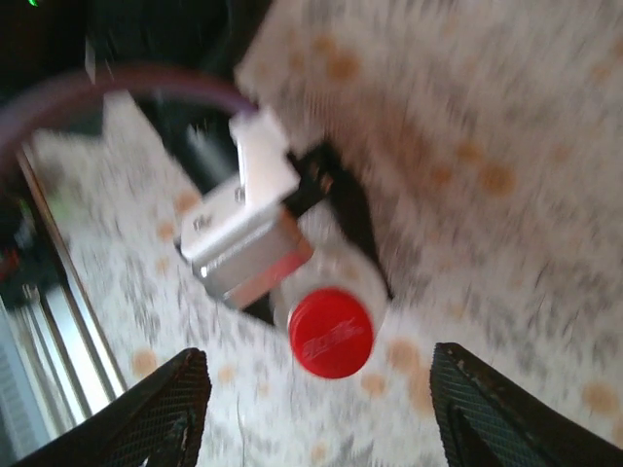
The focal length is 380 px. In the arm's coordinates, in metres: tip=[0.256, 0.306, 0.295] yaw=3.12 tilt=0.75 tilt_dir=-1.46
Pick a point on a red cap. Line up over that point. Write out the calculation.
Red cap: pixel (331, 333)
Going straight down, the gripper lands at: (332, 358)
Gap right in the image ≈ 0.000 m
Gap up in the image ≈ 0.009 m
Image right, in the arm's axes = (cos(yaw), sin(yaw)) = (cos(3.12), sin(3.12)) = (-1.000, 0.022)
Image up, in the arm's axes = (-sin(yaw), cos(yaw)) = (-0.022, -1.000)
Move = gap right × image right + gap up × image up = 0.000 × (-1.000, 0.022) + 0.009 × (-0.022, -1.000) = (0.000, -0.009) m
Target = tip + move = (0.256, 0.306) + (0.000, -0.009) = (0.256, 0.297) m
Length of the move = √(0.000² + (-0.009)²) = 0.009 m
Lined up before moving (within 0.02 m)? 0.009 < 0.02, so yes
